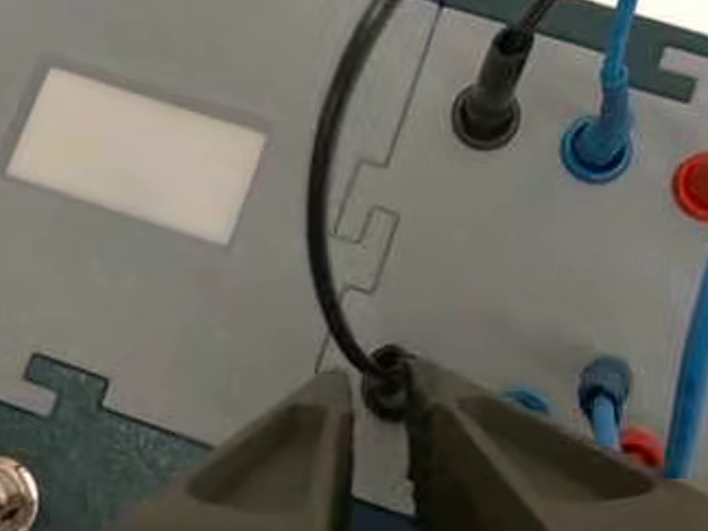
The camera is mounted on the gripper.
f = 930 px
[request] Estimate how far from the lens the surface at (558, 359) is. Tell me briefly.
[reply] Somewhere near 178 mm.
[request] Less than 73 mm from the camera: is that where the surface at (534, 444) is?
[reply] no
[request] What's the camera-distance offset of the surface at (95, 230) beyond the surface at (197, 514)? Tell me briefly.
[reply] Estimated 98 mm.
[request] The surface at (95, 230) to the surface at (379, 206), how far? Tell me briefly.
[reply] 57 mm
[request] Find the depth of the surface at (379, 206). Answer in a sentence.
[reply] It's 184 mm away.
